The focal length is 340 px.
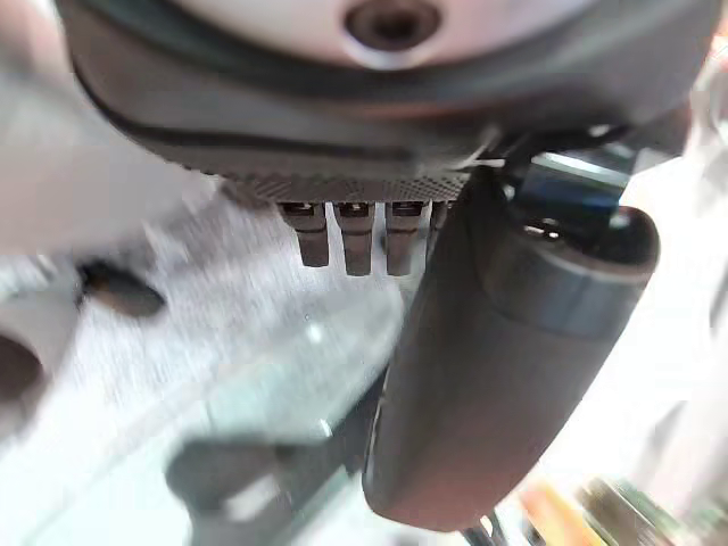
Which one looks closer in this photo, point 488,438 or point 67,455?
point 488,438

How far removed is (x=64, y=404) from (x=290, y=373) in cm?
36.0

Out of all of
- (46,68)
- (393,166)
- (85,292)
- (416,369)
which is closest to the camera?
(393,166)

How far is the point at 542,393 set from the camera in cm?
6.8

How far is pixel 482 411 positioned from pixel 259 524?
18.62 inches

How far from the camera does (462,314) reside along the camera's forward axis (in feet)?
0.218

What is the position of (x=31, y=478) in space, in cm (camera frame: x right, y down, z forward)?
(-58.6, 31.8, 56.4)

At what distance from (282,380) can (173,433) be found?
205 mm

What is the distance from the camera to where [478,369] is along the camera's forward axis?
0.225 feet

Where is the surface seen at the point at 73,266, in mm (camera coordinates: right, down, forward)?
(-453, -32, 506)

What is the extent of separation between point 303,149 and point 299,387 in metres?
0.639

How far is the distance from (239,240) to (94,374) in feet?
1.050

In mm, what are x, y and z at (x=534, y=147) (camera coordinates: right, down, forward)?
(24, -22, 54)

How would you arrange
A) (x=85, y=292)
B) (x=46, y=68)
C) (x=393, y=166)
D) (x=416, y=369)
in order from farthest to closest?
(x=85, y=292) → (x=46, y=68) → (x=416, y=369) → (x=393, y=166)

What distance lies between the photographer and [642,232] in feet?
0.205

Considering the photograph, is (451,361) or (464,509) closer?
(451,361)

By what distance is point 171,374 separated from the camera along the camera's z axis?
0.610 m

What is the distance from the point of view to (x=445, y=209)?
0.113 m

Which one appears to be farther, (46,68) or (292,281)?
(292,281)

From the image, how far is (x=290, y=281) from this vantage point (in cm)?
65.6

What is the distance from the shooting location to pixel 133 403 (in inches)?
23.60

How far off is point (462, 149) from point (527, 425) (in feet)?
0.191

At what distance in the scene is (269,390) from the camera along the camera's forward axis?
25.24 inches
